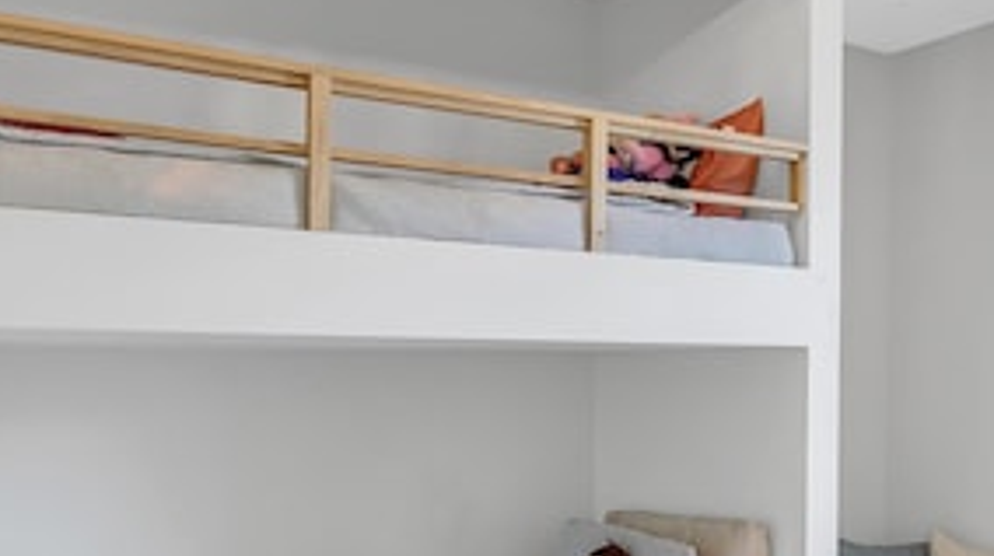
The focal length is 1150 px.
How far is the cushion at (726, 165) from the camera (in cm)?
339.8
